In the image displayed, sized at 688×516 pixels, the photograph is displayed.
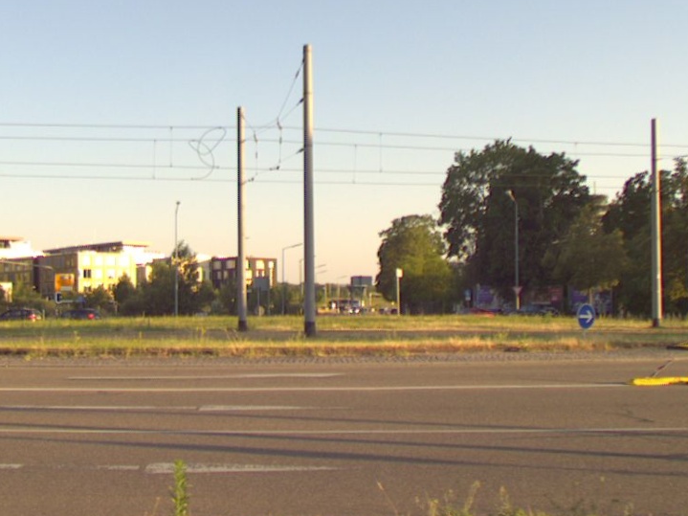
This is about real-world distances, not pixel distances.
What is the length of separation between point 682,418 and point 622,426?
1.11 meters

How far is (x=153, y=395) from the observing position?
44.0ft

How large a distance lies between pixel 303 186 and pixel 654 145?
768 inches

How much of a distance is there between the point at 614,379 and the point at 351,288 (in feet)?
202

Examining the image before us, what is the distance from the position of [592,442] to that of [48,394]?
778 cm

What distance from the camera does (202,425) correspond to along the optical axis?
1051cm

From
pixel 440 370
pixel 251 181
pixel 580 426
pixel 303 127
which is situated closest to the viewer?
pixel 580 426

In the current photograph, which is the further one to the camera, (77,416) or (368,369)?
(368,369)

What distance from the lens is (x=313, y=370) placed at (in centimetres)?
1774

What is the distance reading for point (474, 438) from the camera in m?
9.73

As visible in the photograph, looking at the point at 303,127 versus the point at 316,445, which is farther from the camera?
the point at 303,127

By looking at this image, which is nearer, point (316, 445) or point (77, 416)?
point (316, 445)

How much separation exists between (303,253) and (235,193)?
9302 mm

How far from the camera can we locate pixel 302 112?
29.2 m

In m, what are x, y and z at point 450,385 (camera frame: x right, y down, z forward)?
(1.59, 1.91, 15.00)

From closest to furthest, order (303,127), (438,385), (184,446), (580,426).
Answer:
1. (184,446)
2. (580,426)
3. (438,385)
4. (303,127)

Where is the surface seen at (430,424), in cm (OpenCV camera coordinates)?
(93, 181, 1083)

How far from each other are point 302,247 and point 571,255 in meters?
49.5

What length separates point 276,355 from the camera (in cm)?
2037

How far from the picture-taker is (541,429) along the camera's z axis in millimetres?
10426

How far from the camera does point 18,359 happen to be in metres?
20.0

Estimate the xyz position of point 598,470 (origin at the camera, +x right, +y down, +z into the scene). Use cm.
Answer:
(210, 174, 832)

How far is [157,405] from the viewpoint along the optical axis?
12.3 m
